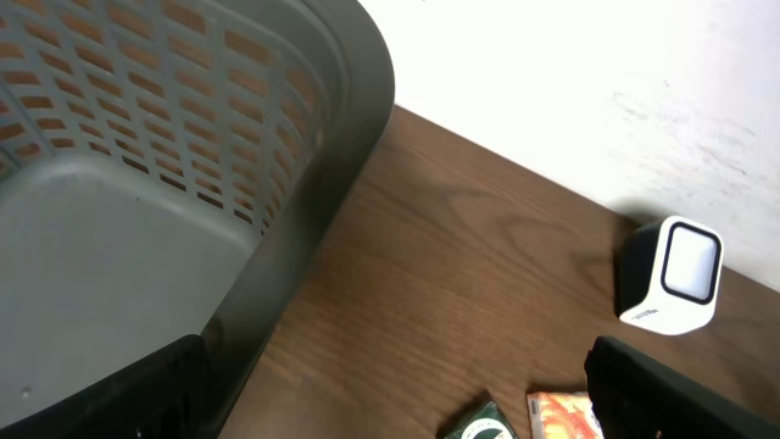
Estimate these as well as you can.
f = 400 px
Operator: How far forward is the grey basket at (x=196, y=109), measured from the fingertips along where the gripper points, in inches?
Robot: 7.5 inches ahead.
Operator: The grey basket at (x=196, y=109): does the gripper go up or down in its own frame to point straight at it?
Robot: It's up.
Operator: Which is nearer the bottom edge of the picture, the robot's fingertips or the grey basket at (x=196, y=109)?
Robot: The robot's fingertips are closer to the bottom edge than the grey basket at (x=196, y=109).
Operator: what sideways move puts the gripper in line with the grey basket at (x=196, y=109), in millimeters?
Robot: Just about 128 millimeters left.
